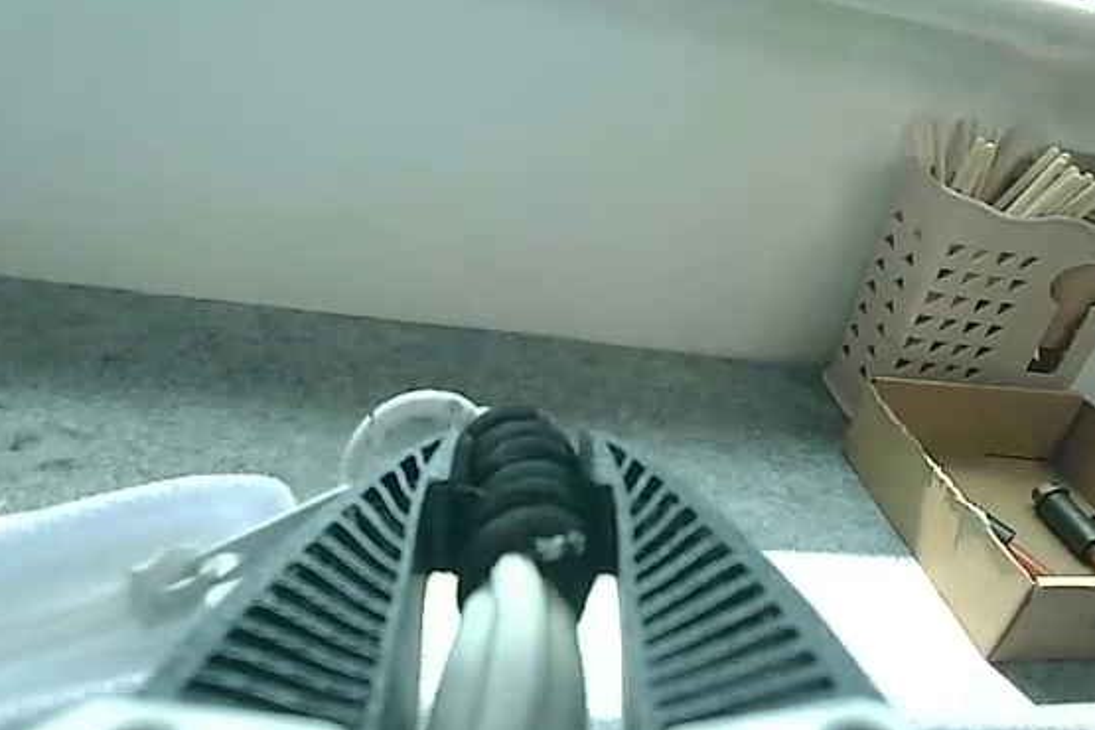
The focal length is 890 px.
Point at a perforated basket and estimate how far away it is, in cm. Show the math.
Location: (959, 300)
Edge pixels: (869, 270), (1085, 356)
Apparent size = √((1085 − 869)² + (356 − 270)²) = 232 px
Physical size ≈ 13.5 cm
Distance = focal length × physical size ÷ apparent size = 890 × 13.5 ÷ 232 = 51.8 cm
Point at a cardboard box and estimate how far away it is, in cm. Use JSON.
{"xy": [967, 464], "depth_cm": 53.1}
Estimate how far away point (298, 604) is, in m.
0.090
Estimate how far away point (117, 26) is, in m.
0.433
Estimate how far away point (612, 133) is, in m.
0.504
